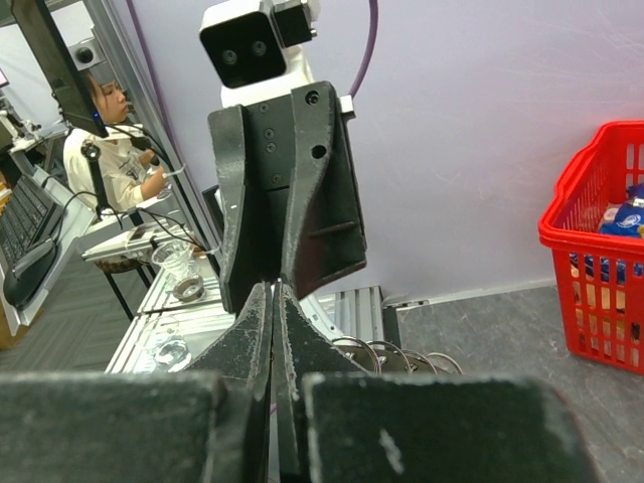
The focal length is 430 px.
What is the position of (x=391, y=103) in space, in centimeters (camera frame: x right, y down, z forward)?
(11.1, -22.2, 71.0)

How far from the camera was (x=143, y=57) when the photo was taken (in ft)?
2.173

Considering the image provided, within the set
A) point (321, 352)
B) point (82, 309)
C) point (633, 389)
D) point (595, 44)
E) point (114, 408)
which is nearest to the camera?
point (114, 408)

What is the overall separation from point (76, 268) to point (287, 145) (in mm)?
3491

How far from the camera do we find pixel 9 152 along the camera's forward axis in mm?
3873

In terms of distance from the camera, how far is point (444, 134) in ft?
2.411

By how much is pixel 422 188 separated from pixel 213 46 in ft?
1.978

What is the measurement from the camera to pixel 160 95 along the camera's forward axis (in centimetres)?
69.8

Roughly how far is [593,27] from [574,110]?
0.381ft

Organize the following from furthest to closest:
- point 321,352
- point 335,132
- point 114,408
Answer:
point 335,132 → point 321,352 → point 114,408

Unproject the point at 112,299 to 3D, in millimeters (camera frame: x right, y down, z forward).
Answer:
(-1349, 373, 2666)

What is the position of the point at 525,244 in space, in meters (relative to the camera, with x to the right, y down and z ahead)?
(0.376, 0.005, 0.843)

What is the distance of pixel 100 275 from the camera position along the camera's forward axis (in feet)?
9.772

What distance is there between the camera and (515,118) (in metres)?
0.716

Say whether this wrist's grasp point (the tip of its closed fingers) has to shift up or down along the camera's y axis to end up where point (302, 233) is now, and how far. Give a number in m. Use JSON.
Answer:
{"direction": "up", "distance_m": 0.021}

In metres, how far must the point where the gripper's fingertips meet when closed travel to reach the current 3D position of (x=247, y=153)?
0.106

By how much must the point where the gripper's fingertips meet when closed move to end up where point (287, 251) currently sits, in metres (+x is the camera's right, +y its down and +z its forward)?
(0.002, -0.014, 0.030)

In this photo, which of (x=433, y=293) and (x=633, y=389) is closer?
(x=633, y=389)

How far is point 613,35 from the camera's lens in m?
0.647

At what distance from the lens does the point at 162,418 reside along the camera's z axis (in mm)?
31

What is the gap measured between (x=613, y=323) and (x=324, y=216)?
20.65 inches

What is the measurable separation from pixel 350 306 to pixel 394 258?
0.427 ft

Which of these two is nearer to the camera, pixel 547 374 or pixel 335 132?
pixel 335 132

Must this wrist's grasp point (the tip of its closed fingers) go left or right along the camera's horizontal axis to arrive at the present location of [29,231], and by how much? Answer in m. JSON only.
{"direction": "left", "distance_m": 0.433}

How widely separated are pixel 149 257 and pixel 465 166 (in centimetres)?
99.4

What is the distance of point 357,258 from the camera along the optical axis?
237 mm
